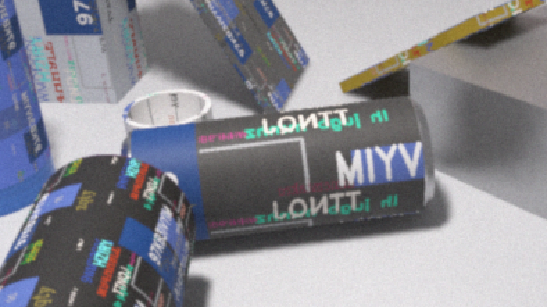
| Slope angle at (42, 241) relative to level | 14° |
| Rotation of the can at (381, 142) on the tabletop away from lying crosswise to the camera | 4° |
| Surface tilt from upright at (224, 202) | 5° |
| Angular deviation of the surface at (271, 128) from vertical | 75° |
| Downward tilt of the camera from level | 28° |
